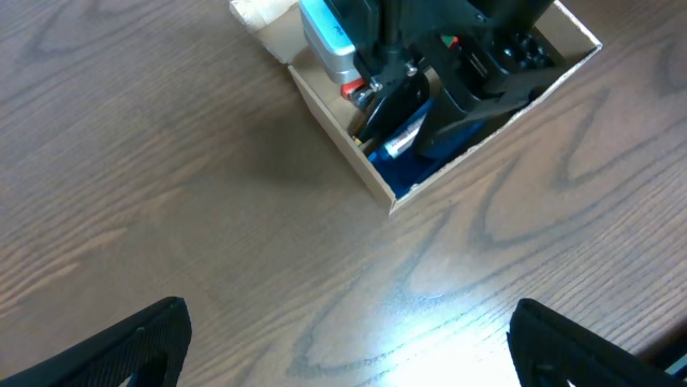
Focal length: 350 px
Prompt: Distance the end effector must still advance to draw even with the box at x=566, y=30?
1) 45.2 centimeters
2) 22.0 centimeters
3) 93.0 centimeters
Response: 2) 22.0 centimeters

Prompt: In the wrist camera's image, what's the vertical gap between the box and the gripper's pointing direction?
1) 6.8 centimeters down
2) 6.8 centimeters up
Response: 2) 6.8 centimeters up

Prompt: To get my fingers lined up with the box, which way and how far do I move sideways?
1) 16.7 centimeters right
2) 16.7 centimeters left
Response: 1) 16.7 centimeters right

